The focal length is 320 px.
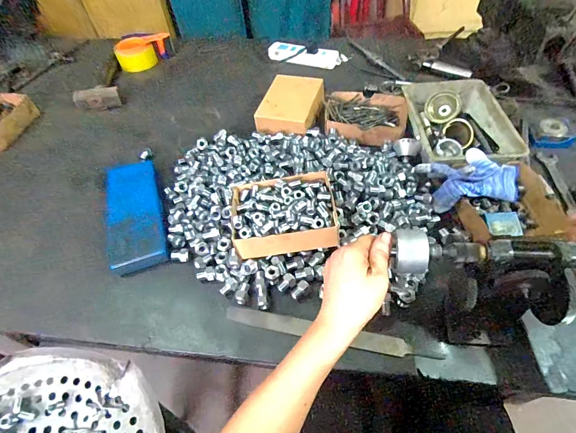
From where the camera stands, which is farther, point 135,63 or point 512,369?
point 135,63

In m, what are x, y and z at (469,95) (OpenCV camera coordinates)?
(0.407, -0.270, 0.718)

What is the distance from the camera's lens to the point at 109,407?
46.1 cm

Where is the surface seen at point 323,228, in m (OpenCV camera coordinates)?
(0.052, 0.018, 0.464)

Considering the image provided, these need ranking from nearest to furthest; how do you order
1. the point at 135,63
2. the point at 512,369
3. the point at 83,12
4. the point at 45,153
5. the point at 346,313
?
the point at 346,313 < the point at 512,369 < the point at 45,153 < the point at 135,63 < the point at 83,12

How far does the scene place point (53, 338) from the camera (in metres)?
0.50

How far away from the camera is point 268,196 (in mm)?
503

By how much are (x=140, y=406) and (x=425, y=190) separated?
0.58 meters

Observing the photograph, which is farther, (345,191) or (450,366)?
(345,191)

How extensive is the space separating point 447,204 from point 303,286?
0.30m

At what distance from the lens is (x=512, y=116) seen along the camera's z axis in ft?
2.30

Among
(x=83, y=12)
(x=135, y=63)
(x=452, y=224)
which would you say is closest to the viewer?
(x=452, y=224)

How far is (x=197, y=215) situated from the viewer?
1.835ft

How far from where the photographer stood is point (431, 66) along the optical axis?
860 millimetres

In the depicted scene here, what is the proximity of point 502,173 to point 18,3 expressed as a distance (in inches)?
55.70

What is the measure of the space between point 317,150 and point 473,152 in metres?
0.28

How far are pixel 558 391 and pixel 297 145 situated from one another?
55.2cm

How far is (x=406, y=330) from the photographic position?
0.45 metres

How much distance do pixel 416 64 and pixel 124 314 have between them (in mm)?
910

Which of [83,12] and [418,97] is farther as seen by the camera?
[83,12]

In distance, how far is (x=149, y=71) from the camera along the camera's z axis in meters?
0.98

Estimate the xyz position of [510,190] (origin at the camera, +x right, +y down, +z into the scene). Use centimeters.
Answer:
(38.2, -4.5, 54.9)

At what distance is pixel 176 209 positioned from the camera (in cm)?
59.1
